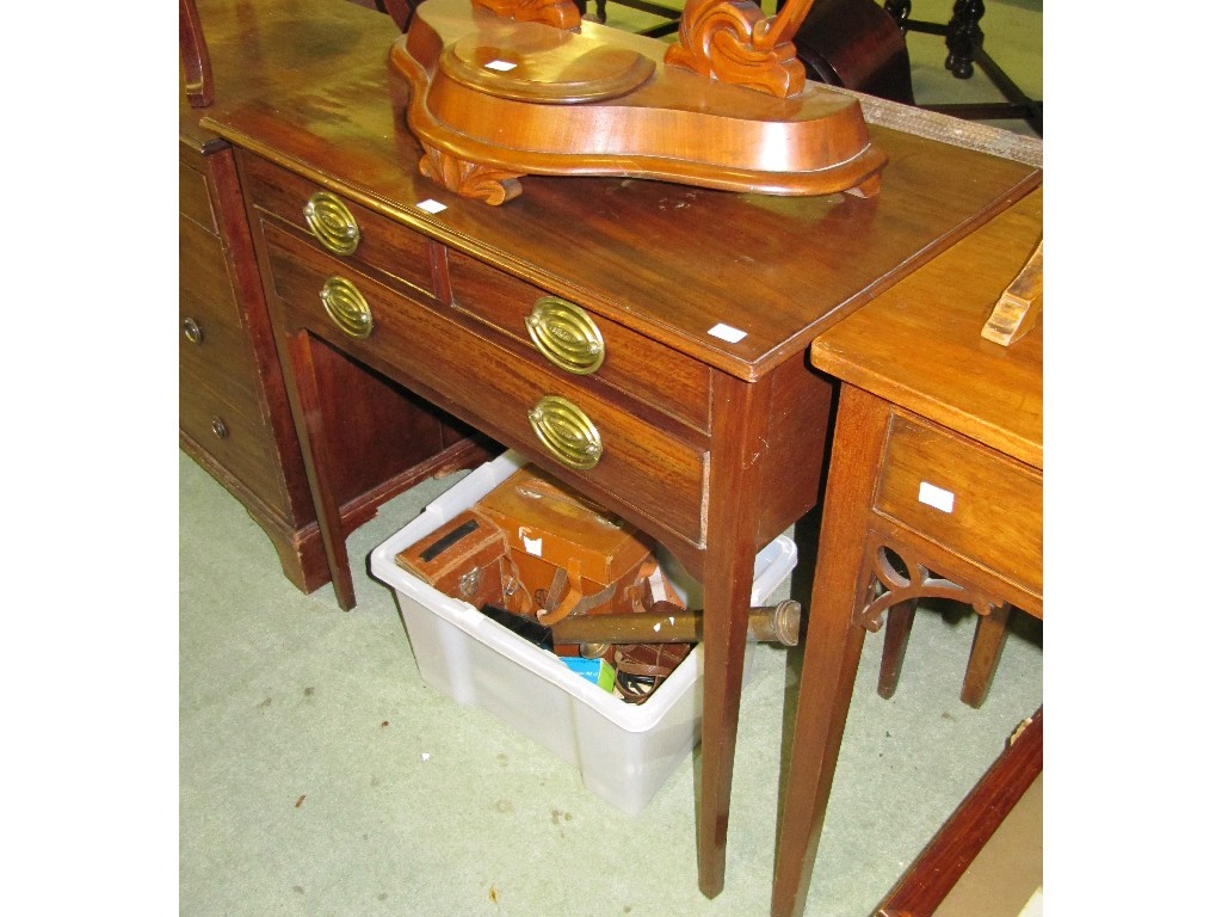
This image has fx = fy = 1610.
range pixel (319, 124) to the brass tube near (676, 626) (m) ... 0.83
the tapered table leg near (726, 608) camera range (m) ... 1.87
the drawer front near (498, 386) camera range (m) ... 1.97
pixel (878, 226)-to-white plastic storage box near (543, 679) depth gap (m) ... 0.47
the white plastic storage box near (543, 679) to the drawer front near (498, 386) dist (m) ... 0.53
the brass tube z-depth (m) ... 2.25
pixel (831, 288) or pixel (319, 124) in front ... pixel (831, 288)
